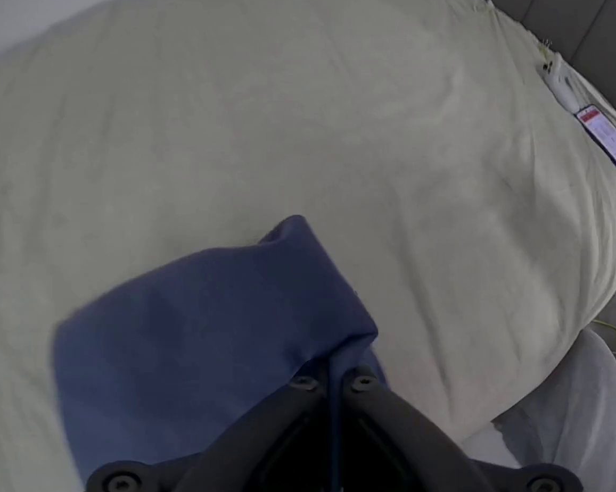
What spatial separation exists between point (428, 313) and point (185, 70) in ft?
1.298

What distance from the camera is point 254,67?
335 millimetres

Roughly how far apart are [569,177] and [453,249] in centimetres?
23.3

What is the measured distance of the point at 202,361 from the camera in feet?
0.562

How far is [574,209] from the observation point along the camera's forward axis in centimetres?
26.3

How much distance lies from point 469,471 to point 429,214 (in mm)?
234

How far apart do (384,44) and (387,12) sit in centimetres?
14.7

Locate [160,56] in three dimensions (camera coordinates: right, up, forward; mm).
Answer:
(-222, 271, 351)

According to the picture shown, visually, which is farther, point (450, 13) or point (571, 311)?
point (450, 13)

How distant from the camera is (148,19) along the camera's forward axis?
0.428m

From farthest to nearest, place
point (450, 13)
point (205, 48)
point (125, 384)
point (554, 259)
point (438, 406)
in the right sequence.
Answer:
point (450, 13) → point (205, 48) → point (554, 259) → point (438, 406) → point (125, 384)

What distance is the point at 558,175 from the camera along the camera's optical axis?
28.5cm

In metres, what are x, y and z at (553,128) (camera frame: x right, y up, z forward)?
(0.362, 0.172, 0.324)

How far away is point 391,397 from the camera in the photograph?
0.265 ft

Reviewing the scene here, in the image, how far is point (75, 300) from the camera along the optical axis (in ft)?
0.655

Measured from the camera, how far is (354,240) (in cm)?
23.8

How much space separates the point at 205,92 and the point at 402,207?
0.257m

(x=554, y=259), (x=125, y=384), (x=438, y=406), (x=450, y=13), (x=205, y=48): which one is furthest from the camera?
(x=450, y=13)

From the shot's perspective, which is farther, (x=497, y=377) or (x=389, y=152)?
(x=389, y=152)

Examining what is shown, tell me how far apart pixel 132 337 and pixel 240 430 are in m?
0.147

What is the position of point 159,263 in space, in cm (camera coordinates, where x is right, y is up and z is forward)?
(-11.7, -1.4, 22.0)

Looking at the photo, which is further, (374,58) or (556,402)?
(374,58)

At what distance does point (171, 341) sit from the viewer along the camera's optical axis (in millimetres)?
176
